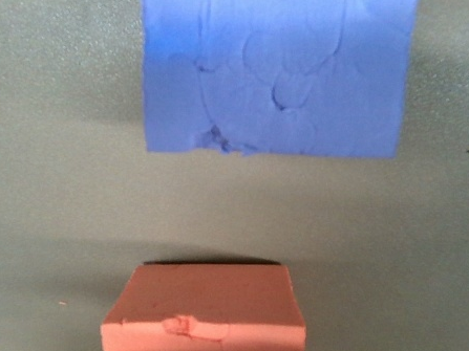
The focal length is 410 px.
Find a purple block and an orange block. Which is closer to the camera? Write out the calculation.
Purple block: pixel (277, 55), depth ≈ 9.2 cm
Orange block: pixel (203, 341), depth ≈ 11.7 cm
Compare the depths: 9.2 < 11.7
Closer to the camera: purple block
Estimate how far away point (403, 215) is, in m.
0.165
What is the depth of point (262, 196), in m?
0.164
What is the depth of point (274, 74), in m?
0.094
